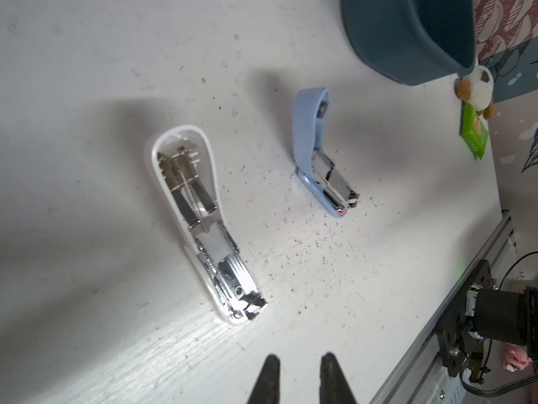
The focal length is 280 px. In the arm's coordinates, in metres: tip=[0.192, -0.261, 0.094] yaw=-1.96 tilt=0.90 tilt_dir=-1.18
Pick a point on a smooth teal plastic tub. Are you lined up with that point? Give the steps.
Smooth teal plastic tub: at (406, 7)
Where the gripper would land if lowered vertically: (197, 320)
Gap right in the image ≈ 0.123 m
Gap up in the image ≈ 0.203 m
Image right, in the arm's axes = (cos(yaw), sin(yaw)) = (cos(-1.96), sin(-1.96)) = (-0.379, -0.925)
Image up, in the arm's axes = (-sin(yaw), cos(yaw)) = (0.925, -0.379)
Move = gap right · image right + gap up · image up = 0.123 · (-0.379, -0.925) + 0.203 · (0.925, -0.379) = (0.141, -0.191) m
Goal = tip + move = (0.192, -0.261) + (0.141, -0.191) = (0.333, -0.452) m
Distance to move = √(0.141² + (-0.191)²) = 0.237 m
Lined up (within 0.02 m)? 0.237 ≥ 0.02, so no
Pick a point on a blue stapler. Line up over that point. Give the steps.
Blue stapler: at (318, 174)
Where the gripper would land if lowered vertically: (197, 320)
Gap right in the image ≈ 0.077 m
Gap up in the image ≈ 0.086 m
Image right, in the arm's axes = (cos(yaw), sin(yaw)) = (cos(-1.96), sin(-1.96)) = (-0.379, -0.925)
Image up, in the arm's axes = (-sin(yaw), cos(yaw)) = (0.925, -0.379)
Move = gap right · image right + gap up · image up = 0.077 · (-0.379, -0.925) + 0.086 · (0.925, -0.379) = (0.050, -0.104) m
Goal = tip + move = (0.192, -0.261) + (0.050, -0.104) = (0.242, -0.365) m
Distance to move = √(0.050² + (-0.104)²) = 0.115 m
Lined up before moving (within 0.02 m)? 0.115 ≥ 0.02, so no
